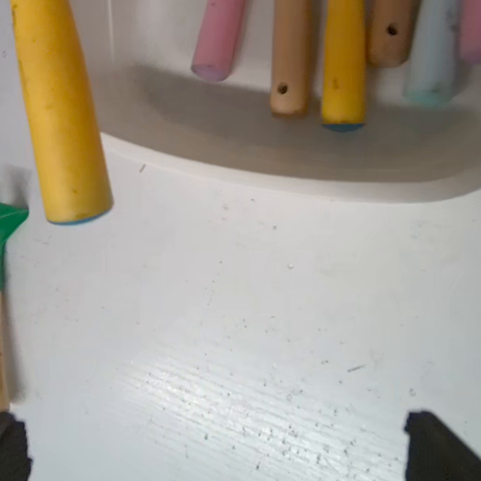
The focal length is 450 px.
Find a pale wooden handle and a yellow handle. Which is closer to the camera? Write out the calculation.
Pale wooden handle: at (294, 19), depth ≈ 27.2 cm
Yellow handle: at (70, 169), depth ≈ 14.2 cm
Compare the depths: 14.2 < 27.2
Closer: yellow handle
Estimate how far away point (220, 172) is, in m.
0.226
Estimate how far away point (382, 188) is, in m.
0.199
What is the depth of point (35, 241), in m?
0.362
